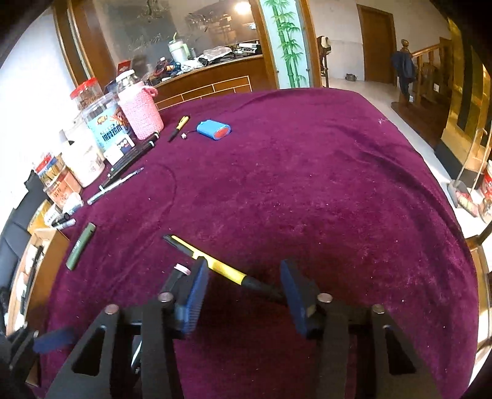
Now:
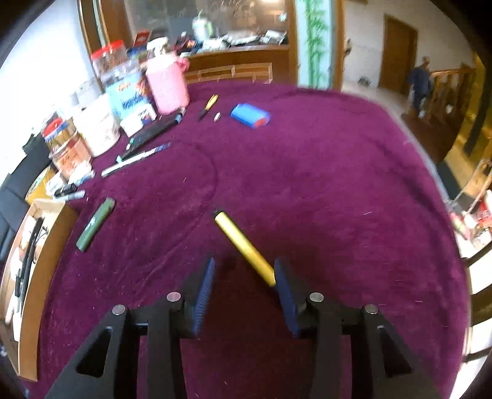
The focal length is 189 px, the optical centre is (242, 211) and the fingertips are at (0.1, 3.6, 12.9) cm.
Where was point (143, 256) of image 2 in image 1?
[113, 270]
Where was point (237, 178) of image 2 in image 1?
[194, 190]
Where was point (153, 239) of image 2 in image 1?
[121, 254]
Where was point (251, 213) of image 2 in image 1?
[201, 221]
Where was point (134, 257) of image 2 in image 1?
[107, 272]
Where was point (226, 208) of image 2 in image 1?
[179, 221]
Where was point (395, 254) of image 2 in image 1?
[369, 244]
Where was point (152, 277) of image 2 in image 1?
[118, 287]
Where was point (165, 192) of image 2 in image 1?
[134, 212]
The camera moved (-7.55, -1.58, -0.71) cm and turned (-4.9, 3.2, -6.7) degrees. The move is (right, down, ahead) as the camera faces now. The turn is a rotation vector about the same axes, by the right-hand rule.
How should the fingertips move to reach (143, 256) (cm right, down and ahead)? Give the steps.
Same point in image 1: (113, 270)
Lens distortion: too large to triangulate
Depth ≈ 21.6 cm
Right of the camera ≈ -12.9 cm
Down from the camera ≈ 5.8 cm
Offset = (right, down, depth) - fingertips = (-12.9, 5.8, 21.6) - (0.1, 3.6, 12.9) = (-13.0, 2.2, 8.7) cm
Between the fingers? no
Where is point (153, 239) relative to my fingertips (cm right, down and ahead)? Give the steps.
Same point in image 1: (121, 254)
Lens distortion: too large to triangulate
Depth ≈ 23.1 cm
Right of the camera ≈ -12.0 cm
Down from the camera ≈ 3.7 cm
Offset = (right, down, depth) - fingertips = (-12.0, 3.7, 23.1) - (0.1, 3.6, 12.9) = (-12.1, 0.1, 10.2) cm
Between the fingers? no
